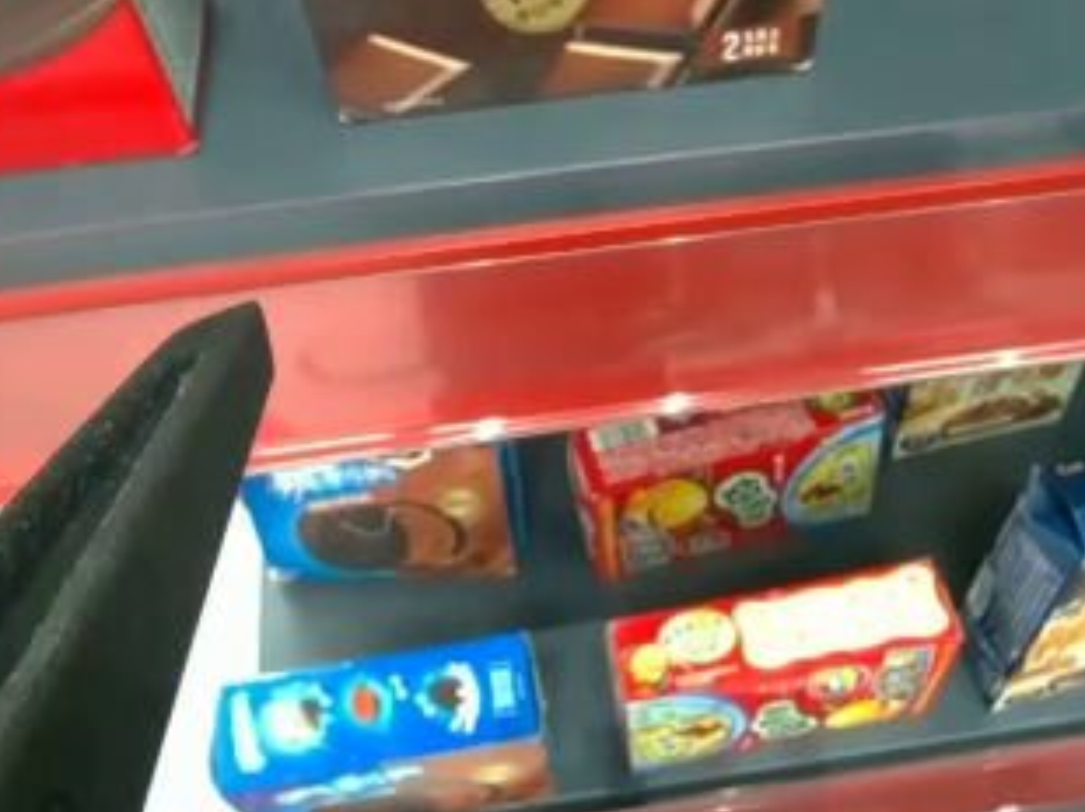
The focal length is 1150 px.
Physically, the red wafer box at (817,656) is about 146mm in length.
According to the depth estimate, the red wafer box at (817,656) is 476mm from the camera.
